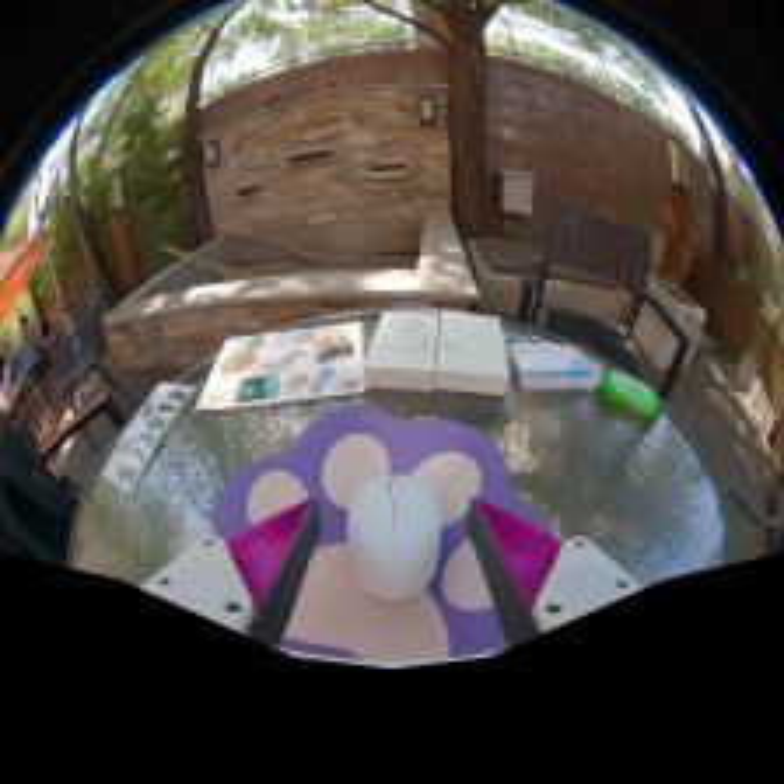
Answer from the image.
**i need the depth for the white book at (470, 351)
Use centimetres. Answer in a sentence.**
The white book at (470, 351) appears at a camera distance of 33.0 centimetres.

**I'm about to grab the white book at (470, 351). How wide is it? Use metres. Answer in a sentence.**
The span of the white book at (470, 351) from edge to edge is 0.075 metres.

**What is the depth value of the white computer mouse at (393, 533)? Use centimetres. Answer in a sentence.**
The distance between the lens and the white computer mouse at (393, 533) is 16.8 centimetres.

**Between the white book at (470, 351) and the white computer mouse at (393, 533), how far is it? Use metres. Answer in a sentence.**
The Euclidean distance from the white computer mouse at (393, 533) to the white book at (470, 351) measures 0.224 metres.

